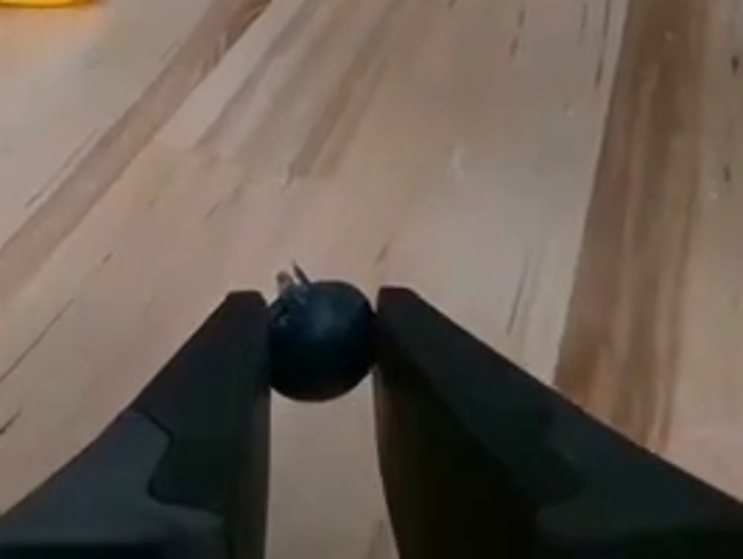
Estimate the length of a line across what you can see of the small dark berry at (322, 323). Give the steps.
True size ≈ 1.3 cm
Opposite edges: (322, 280), (322, 401)
Size in the image = 401 − 280 = 121 px
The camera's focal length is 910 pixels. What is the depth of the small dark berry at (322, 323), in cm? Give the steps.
Distance = focal length × true size ÷ size in the image = 910 × 1.3 ÷ 121 = 9.8 cm
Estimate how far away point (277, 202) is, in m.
0.174
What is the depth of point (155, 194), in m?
0.178
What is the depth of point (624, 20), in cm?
22.7
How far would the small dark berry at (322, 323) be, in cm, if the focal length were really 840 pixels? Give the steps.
Distance = focal length × true size ÷ size in the image = 840 × 1.3 ÷ 121 = 9.0 cm
